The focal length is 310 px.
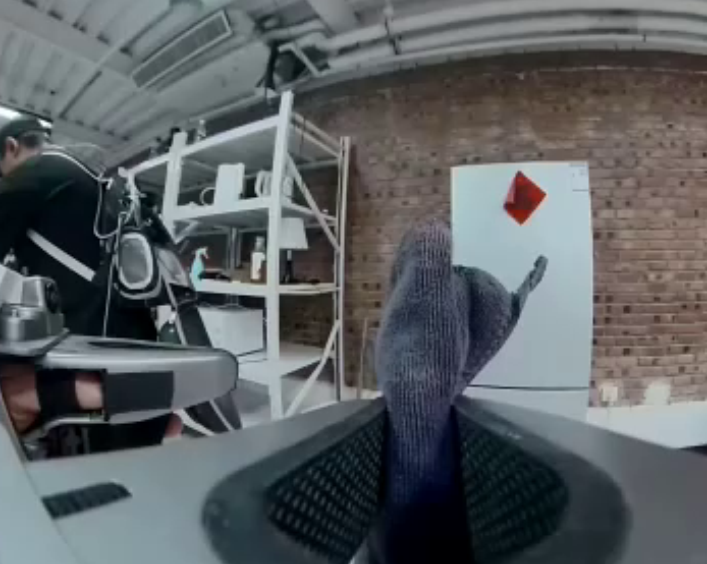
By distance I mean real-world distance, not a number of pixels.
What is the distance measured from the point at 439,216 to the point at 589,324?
1066 mm

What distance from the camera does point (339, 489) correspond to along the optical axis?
8.5 centimetres

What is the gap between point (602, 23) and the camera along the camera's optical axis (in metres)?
0.981

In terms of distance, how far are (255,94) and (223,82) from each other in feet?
0.925

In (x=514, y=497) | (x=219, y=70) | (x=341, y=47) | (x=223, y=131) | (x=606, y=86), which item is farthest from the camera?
(x=223, y=131)

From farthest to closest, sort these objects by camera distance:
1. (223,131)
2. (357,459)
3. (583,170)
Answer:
(223,131), (583,170), (357,459)

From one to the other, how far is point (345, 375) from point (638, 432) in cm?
178.9

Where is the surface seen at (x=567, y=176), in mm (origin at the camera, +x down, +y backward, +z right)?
(-377, -893, 758)

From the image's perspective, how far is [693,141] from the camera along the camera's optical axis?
3.190 ft

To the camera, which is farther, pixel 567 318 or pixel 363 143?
pixel 363 143

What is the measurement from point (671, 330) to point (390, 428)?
6.431 feet

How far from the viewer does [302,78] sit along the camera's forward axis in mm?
1989

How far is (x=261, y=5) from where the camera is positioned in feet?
5.476

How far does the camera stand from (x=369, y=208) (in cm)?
195.5

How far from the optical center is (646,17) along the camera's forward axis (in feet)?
2.703

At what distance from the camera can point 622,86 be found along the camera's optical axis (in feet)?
3.792

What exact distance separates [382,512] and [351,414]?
0.040 meters

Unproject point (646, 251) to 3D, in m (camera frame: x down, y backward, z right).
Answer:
(-0.129, -1.176, 1.539)

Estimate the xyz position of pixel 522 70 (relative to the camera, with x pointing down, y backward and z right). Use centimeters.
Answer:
(-131.3, -144.6, 99.4)

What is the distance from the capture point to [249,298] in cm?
243.6

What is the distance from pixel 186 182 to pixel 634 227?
3.210 metres

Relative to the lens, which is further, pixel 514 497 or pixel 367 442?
pixel 367 442

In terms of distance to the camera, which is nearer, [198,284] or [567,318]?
[567,318]
